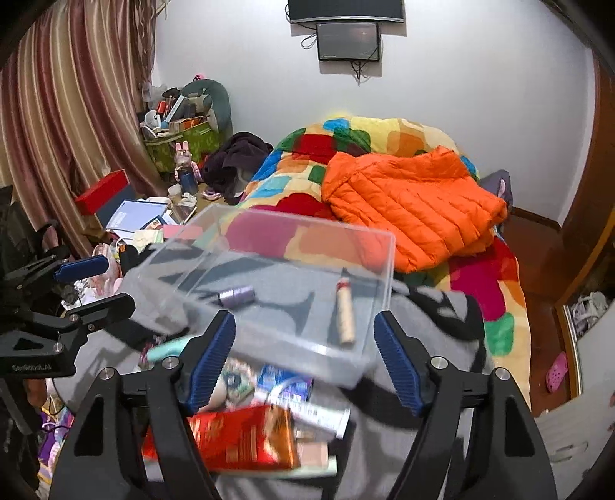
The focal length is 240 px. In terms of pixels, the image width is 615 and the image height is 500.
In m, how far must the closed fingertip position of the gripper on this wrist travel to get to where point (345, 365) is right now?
0.07

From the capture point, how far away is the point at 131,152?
136.1 cm

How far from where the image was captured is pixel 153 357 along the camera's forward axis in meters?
0.20

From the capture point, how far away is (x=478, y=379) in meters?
0.06

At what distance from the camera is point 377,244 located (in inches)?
10.83

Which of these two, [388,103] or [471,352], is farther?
[388,103]

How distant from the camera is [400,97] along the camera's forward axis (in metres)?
1.25

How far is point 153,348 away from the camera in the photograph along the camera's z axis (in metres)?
0.21

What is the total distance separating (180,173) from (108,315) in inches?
45.70

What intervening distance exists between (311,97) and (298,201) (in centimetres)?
130.1

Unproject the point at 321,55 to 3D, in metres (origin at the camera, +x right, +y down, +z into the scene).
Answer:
(0.124, -1.295, 1.139)

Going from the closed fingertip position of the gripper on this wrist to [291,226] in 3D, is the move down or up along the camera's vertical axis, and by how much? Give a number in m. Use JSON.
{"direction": "up", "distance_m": 0.073}

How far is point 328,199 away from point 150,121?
6.154 feet

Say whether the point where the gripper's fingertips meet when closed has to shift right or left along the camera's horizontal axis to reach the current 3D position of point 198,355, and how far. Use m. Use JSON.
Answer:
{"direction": "left", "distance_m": 0.040}

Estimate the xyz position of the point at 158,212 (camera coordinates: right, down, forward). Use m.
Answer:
(-0.577, -0.172, 0.817)

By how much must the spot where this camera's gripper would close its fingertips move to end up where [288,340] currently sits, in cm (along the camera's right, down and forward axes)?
(-1.1, 2.6, 3.7)

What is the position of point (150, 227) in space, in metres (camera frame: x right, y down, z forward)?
(-0.565, -0.101, 0.752)

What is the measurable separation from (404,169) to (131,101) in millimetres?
2089

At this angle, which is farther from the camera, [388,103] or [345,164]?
[388,103]

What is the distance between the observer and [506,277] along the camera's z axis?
431 millimetres

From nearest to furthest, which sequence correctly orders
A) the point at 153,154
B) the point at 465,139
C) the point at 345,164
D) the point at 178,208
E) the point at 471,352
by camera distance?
the point at 471,352
the point at 345,164
the point at 178,208
the point at 465,139
the point at 153,154

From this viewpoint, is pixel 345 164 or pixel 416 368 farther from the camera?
pixel 345 164

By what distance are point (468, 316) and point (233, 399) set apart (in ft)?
0.96

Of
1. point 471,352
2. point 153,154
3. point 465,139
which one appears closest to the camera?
point 471,352

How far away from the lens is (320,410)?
0.17 m

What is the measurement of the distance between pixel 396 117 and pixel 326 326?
1.64m

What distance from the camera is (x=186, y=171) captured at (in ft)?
3.50
